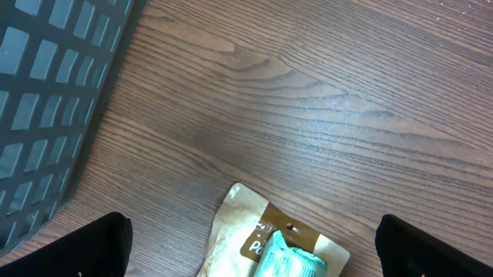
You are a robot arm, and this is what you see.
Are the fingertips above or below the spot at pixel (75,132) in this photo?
below
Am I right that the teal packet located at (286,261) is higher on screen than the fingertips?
no
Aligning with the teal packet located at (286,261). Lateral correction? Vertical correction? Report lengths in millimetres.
right by 39 and down by 147
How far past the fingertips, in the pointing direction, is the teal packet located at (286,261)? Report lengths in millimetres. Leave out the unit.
98
